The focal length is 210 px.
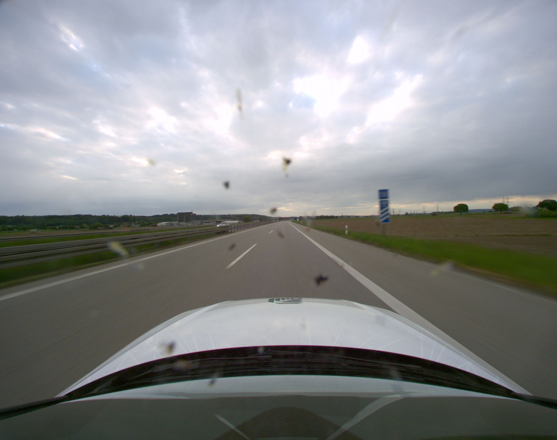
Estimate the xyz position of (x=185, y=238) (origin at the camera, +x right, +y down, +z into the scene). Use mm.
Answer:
(-7776, 1584, 16739)

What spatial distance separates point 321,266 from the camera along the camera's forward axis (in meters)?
6.78

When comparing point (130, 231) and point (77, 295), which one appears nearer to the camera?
point (77, 295)

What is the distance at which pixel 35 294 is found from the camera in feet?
14.7

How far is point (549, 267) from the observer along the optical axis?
4.82 m

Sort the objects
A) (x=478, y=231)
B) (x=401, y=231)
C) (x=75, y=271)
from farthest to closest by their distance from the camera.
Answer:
1. (x=401, y=231)
2. (x=478, y=231)
3. (x=75, y=271)

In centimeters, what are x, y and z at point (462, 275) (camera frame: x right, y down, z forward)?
(476, 148, 550)

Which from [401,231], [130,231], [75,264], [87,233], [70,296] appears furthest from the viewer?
[401,231]

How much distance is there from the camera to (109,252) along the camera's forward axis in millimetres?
9220

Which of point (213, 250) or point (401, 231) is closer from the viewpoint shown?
point (213, 250)

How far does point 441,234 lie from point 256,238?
3335 cm

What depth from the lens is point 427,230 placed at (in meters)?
43.5

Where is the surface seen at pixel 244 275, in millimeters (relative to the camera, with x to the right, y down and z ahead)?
(-1052, 1543, 5745)

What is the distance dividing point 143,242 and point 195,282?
732 centimetres

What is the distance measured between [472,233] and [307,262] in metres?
39.5

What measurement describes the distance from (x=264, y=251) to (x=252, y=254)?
128 centimetres

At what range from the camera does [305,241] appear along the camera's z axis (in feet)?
48.7

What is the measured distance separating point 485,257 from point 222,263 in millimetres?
8122

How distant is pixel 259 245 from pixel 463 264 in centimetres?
916

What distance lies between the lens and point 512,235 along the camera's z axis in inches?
1162

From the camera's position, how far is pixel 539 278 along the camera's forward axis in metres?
4.50

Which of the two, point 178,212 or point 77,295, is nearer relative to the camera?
point 77,295

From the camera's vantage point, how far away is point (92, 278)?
18.2 feet
